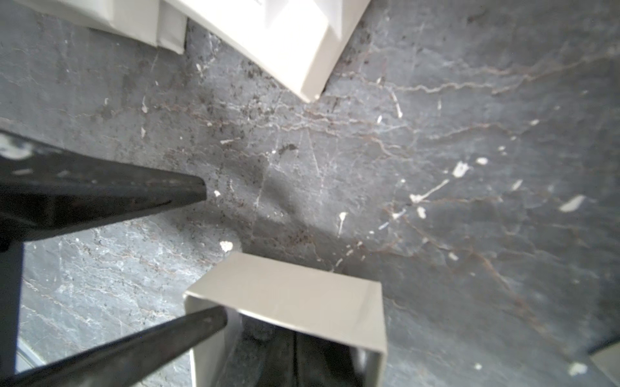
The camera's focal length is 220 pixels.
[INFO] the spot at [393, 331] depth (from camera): 10 cm
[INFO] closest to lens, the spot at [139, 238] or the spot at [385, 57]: the spot at [385, 57]
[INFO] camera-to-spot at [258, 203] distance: 11 cm
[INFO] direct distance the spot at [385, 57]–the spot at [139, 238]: 16 cm
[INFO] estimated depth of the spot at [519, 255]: 8 cm
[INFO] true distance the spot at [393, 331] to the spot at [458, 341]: 3 cm
